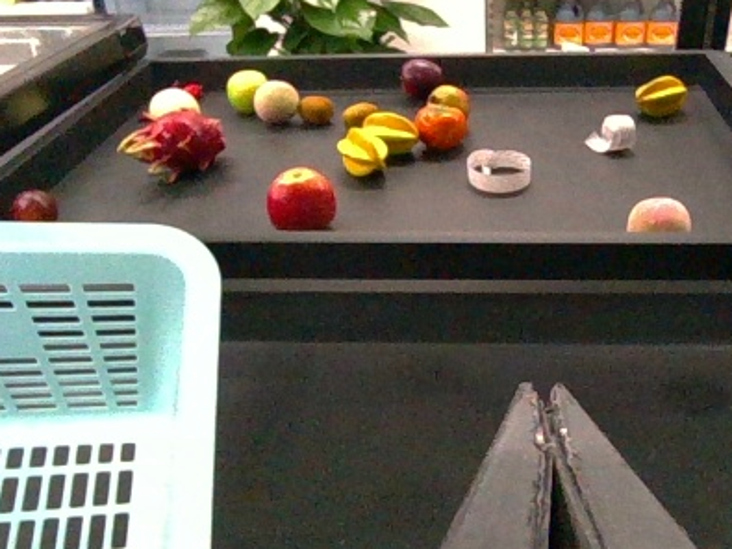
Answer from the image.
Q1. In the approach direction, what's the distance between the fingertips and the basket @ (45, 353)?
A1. 266 millimetres

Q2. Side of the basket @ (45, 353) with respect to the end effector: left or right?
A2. left

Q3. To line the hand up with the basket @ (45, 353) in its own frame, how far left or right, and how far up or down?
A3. left 259 millimetres; down 209 millimetres

